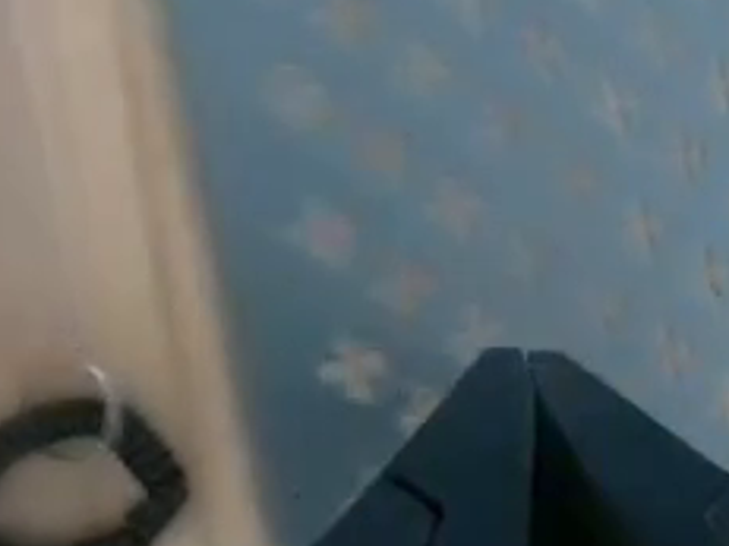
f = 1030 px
Input: Give me the range from the camera to pixel (386, 140). Give it in cm. No need to be exact. Number only.
Output: 12
Input: What's the depth to pixel (563, 424)? Give it in cm. No need to be exact. Number only.
Output: 8
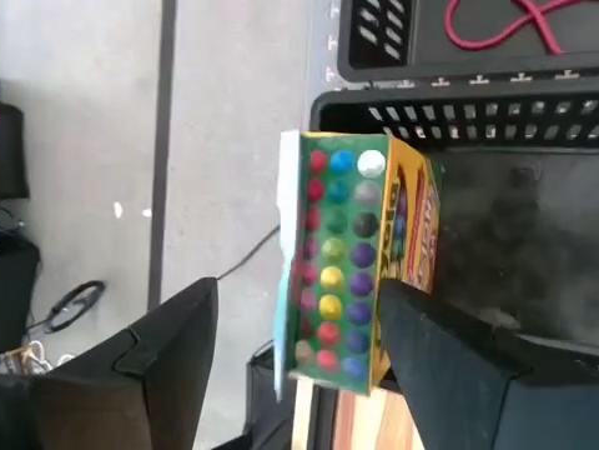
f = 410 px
Input: Give me the range from the camera to the crayon box at (353, 260). Give it in cm. No need to be exact. Number only.
Output: 11
Input: What's the depth to pixel (6, 150)? Give it in cm. No need to be exact. Number only.
Output: 178
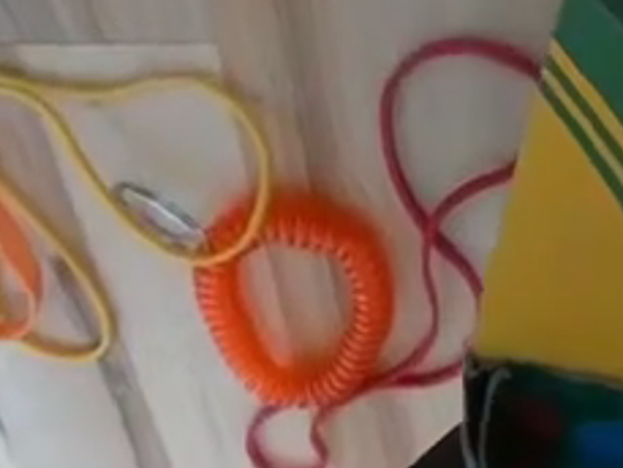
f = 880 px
Input: Give me the range from the camera to the orange coil at (292, 303). Give it in cm. No need to be exact. Number only.
Output: 21
Input: What's the depth to pixel (461, 72)? Give it in cm. No need to be exact. Number only.
Output: 17
